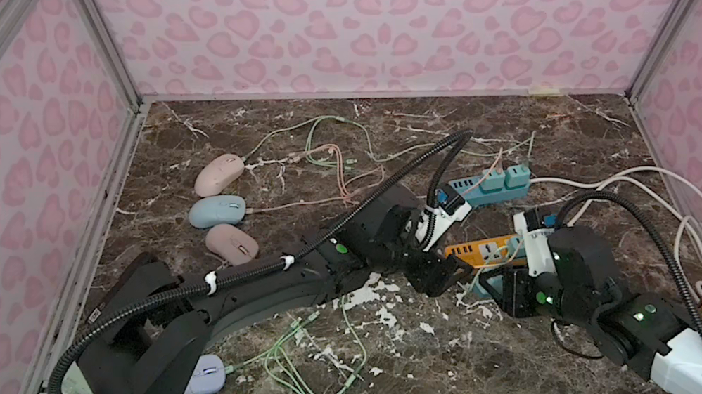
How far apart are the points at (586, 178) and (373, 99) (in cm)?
49.4
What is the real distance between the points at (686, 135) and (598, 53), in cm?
25.5
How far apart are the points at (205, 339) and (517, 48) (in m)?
0.961
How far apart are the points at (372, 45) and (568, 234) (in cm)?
65.7
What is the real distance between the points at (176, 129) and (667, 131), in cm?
110.1
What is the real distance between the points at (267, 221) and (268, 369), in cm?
27.9
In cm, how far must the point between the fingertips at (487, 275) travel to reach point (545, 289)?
13.0
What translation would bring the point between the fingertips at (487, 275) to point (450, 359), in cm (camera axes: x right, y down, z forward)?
-4.9, 14.8, 4.1
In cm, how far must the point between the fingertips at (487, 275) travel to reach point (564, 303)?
16.2
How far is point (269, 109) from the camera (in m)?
1.224
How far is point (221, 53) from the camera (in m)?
1.185
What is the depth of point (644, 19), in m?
1.123
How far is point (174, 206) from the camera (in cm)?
105.7
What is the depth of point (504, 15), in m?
1.117
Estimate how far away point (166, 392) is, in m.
0.459
